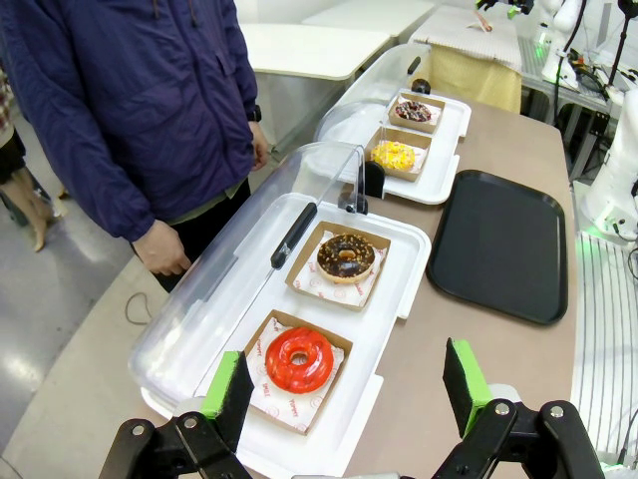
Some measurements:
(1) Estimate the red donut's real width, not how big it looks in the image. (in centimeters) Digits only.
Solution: 8.9
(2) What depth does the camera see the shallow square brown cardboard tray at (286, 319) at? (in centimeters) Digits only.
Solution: 51.2
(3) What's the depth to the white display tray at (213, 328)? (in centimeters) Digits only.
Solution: 53.4
